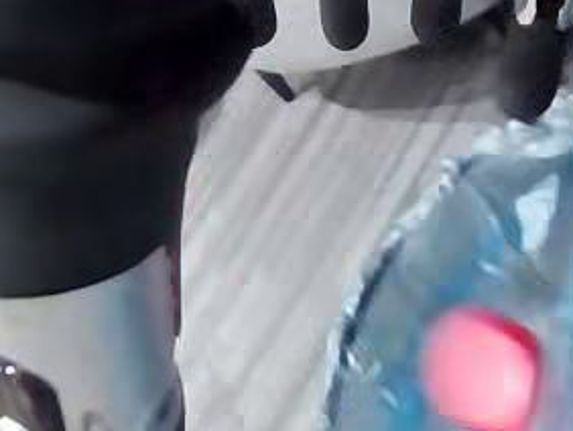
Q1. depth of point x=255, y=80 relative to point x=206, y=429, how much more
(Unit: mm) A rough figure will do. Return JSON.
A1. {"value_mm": 398}

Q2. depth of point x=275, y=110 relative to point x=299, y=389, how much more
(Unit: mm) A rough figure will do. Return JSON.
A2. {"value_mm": 353}

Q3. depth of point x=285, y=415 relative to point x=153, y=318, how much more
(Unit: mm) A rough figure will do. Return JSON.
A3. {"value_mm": 602}

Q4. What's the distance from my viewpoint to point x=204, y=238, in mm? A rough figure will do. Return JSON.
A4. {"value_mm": 1009}

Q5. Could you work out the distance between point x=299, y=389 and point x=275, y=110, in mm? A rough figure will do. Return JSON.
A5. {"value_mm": 505}

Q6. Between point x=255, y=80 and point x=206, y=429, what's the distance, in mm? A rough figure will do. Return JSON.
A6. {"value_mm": 648}

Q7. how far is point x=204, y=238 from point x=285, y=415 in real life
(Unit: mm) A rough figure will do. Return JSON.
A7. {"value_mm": 400}

